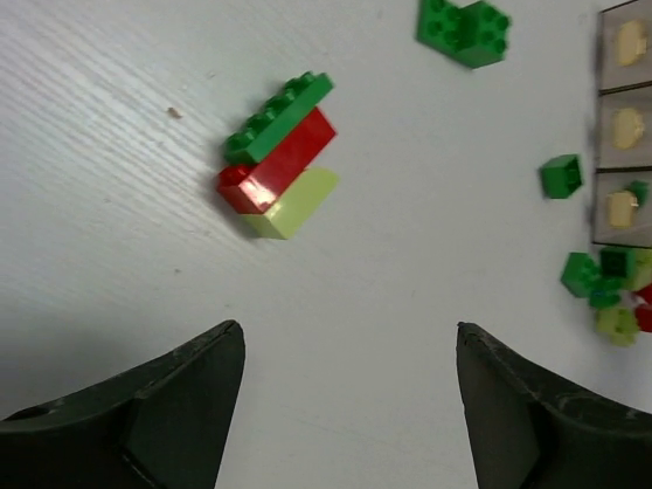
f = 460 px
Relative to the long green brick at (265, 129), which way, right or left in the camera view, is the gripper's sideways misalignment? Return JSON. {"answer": "right"}
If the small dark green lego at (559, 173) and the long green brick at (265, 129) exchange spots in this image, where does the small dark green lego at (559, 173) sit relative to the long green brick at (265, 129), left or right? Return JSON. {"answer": "left"}
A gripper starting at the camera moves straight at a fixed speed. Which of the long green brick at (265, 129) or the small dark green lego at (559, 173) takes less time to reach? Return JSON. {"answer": "the long green brick"}
